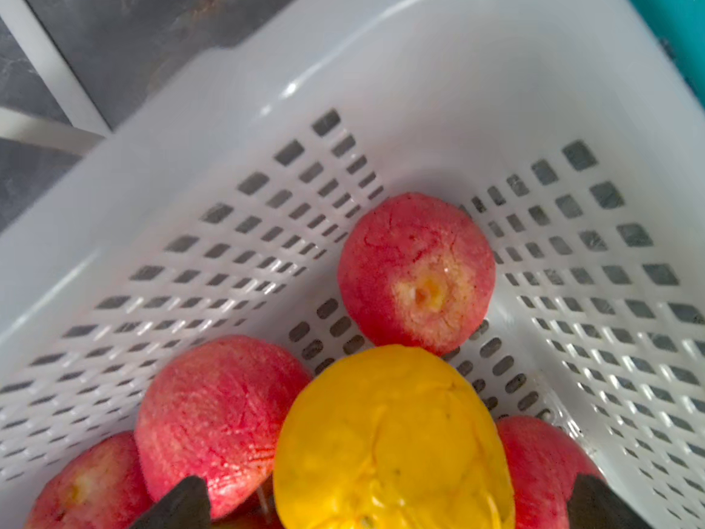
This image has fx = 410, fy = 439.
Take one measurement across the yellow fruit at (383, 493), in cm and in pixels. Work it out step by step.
Real span ~ 5.8 cm
Edges: (285, 525), (504, 454)
Span in pixels = sqrt((504 - 285)**2 + (525 - 454)**2) = 230 px
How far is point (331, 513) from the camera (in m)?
0.10
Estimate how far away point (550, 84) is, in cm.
7.9
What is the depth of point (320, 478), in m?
0.10
